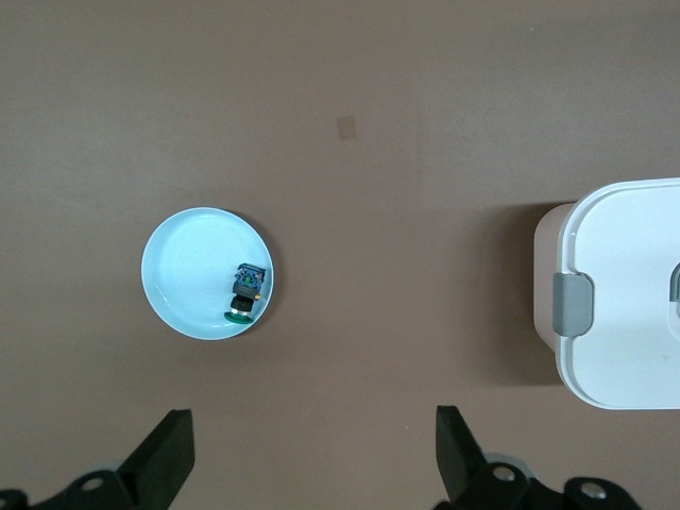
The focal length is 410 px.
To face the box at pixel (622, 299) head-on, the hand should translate 29 cm to the right and 0 cm up.
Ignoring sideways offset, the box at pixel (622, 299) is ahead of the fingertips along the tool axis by 24 cm.
